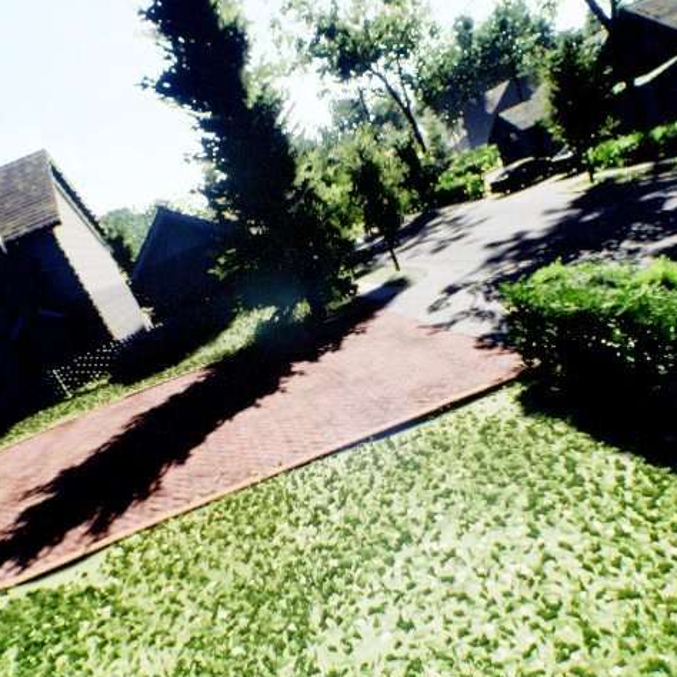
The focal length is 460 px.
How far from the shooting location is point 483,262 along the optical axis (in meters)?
18.1

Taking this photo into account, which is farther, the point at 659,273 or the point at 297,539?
the point at 659,273

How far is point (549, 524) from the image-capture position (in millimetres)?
4964

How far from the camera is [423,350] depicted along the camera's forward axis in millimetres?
11782

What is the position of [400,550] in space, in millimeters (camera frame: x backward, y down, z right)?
(-5143, 2435, 705)

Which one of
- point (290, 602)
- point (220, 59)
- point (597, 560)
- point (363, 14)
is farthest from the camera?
point (363, 14)

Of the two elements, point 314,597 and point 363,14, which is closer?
point 314,597

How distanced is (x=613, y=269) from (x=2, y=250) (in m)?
23.2

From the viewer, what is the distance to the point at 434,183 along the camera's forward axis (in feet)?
158

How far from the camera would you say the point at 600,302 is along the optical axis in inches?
260

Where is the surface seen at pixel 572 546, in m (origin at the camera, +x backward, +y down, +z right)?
(-4.57, 2.08, 2.32)

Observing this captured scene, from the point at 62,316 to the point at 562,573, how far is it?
74.4ft

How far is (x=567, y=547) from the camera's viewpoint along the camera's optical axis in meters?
4.58

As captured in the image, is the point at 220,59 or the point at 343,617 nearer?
the point at 343,617

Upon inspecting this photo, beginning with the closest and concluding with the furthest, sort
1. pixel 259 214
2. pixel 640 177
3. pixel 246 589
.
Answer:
pixel 246 589, pixel 259 214, pixel 640 177

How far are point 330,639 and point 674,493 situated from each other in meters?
3.87

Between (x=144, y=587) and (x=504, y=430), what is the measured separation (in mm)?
5574

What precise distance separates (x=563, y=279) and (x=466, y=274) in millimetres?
9456

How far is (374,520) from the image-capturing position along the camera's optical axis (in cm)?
576

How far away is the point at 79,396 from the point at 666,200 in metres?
23.1

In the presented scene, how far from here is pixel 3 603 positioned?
614 cm

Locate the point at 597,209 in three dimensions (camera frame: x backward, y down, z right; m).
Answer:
(-18.76, -5.00, 10.11)

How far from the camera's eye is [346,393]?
10.4 meters
